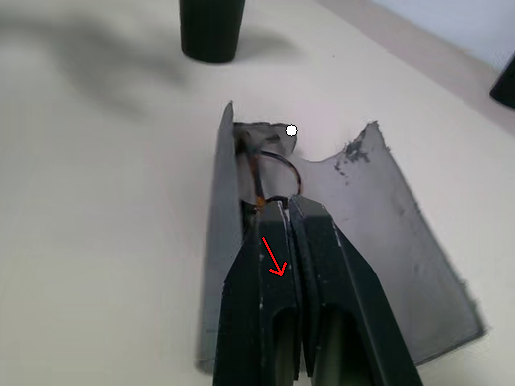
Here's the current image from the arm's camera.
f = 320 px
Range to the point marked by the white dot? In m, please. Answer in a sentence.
The camera depth at the point marked by the white dot is 0.223 m.
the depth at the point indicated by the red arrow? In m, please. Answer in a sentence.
The camera sees the point indicated by the red arrow at a depth of 0.063 m.
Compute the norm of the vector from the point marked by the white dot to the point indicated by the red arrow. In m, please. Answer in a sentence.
The actual distance between the point marked by the white dot and the point indicated by the red arrow is close to 0.172 m.
